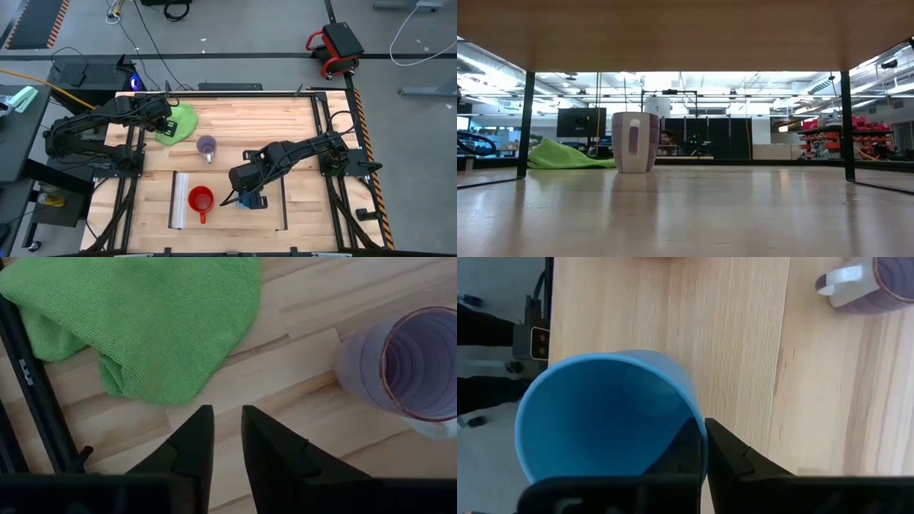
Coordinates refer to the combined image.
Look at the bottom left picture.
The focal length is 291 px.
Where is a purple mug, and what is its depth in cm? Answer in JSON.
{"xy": [423, 364], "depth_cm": 26.4}
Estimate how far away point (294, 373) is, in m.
0.316
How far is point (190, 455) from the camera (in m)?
0.068
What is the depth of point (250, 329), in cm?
31.4
